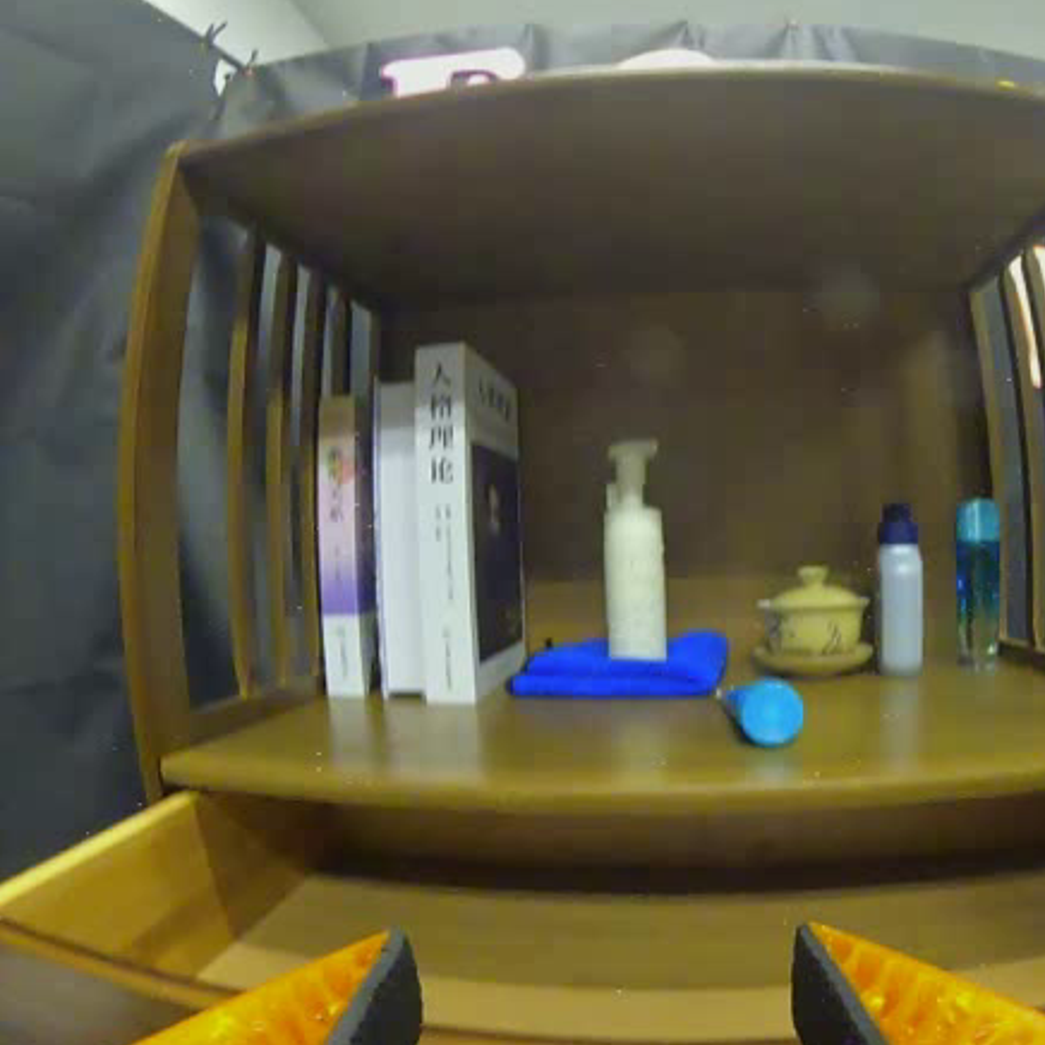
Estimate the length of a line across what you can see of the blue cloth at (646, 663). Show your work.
Real size ≈ 13.4 cm
Edge pixels: (528, 663), (727, 663)
Size in pixels = 727 - 528 = 199 px
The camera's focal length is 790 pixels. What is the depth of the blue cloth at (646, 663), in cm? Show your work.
Depth = focal length * real size / size in pixels = 790 * 13.4 / 199 = 53.2 cm
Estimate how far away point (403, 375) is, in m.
0.668
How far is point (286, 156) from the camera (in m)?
0.348
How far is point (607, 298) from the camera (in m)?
0.639
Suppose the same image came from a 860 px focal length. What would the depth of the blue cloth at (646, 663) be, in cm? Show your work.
Depth = focal length * real size / size in pixels = 860 * 13.4 / 199 = 57.9 cm
